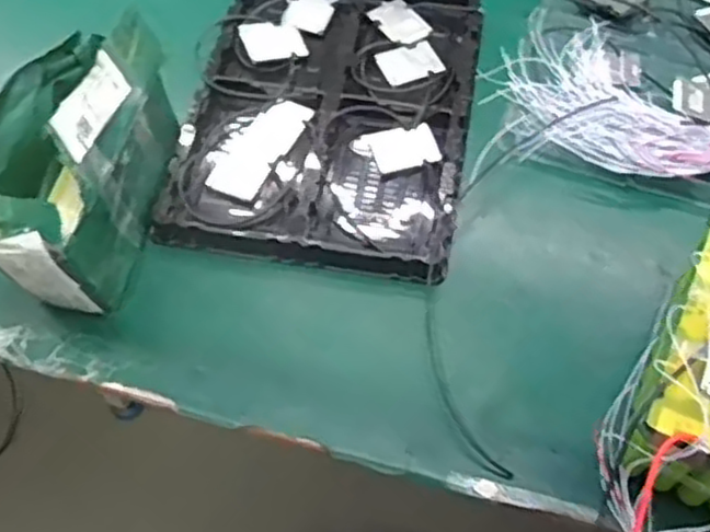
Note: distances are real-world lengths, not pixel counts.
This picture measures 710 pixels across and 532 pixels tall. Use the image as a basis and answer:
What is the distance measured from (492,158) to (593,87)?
178mm

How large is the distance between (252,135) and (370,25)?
254 millimetres

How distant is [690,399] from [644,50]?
59.6 centimetres

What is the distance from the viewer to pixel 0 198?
0.79 meters

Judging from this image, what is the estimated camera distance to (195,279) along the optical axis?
94.8 centimetres

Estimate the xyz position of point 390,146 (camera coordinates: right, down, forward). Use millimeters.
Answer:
(46, -154, 1022)

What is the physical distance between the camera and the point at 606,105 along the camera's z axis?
39.70 inches

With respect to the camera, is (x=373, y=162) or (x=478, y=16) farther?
(x=478, y=16)

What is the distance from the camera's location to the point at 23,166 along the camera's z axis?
2.831ft

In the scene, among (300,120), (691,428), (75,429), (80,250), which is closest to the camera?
(691,428)

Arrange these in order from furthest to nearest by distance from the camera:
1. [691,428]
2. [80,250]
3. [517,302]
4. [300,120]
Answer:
[300,120]
[517,302]
[80,250]
[691,428]

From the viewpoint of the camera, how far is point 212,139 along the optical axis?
1.03 metres

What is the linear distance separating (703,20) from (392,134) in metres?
0.51

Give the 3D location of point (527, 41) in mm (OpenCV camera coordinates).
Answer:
(242, -316, 1102)

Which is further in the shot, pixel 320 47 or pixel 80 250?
pixel 320 47

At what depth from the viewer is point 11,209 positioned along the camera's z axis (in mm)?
789

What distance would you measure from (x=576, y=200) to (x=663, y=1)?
36.0 centimetres

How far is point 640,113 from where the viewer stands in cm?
99.5

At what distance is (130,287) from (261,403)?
209 millimetres

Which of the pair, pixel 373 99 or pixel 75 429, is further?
pixel 75 429

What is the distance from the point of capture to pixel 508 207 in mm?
994

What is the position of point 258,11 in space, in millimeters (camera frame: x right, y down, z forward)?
(-137, -364, 1153)

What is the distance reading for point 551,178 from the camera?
101.1cm
